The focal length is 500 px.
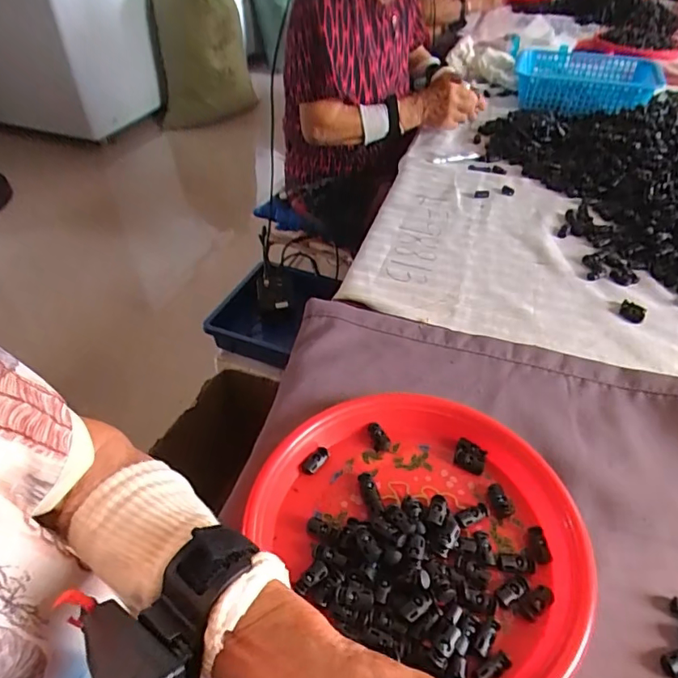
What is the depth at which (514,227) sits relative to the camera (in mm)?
751

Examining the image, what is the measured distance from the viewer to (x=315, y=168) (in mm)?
1079

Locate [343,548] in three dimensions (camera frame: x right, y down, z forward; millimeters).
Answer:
(3, 162, 388)

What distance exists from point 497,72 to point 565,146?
43.5cm

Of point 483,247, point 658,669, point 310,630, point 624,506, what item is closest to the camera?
point 310,630

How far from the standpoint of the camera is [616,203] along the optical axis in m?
0.776

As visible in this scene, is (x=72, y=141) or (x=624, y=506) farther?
(x=72, y=141)

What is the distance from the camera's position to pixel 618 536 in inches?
16.21

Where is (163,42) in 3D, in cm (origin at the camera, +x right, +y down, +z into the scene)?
(-74.5, -125.6, 212.5)

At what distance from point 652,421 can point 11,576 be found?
1.748 feet

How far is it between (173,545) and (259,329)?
0.746 metres

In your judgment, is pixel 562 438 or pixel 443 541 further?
pixel 562 438

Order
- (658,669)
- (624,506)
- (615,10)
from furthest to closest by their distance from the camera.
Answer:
(615,10), (624,506), (658,669)

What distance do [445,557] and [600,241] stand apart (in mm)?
538

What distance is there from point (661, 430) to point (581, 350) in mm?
115

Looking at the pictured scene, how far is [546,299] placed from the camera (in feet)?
2.081

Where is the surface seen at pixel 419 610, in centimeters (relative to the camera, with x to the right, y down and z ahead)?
(5.6, 18.9, 34.9)

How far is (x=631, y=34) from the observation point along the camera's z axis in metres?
1.429

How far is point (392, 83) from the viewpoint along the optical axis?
107.7cm

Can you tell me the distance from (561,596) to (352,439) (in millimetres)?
204

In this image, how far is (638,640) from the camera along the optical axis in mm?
357

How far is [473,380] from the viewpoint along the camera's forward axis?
1.725 feet
